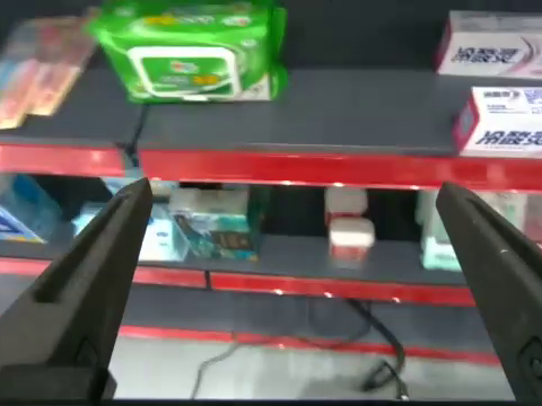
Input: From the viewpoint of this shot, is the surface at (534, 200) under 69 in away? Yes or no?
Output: yes
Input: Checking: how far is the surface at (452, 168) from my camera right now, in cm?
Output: 39.4 cm
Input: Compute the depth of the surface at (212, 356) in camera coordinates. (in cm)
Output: 111.2 cm
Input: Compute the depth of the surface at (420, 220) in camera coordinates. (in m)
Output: 0.779 m
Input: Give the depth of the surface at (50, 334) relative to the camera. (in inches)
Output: 2.7 in
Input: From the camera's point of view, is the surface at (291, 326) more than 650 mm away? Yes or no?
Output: yes
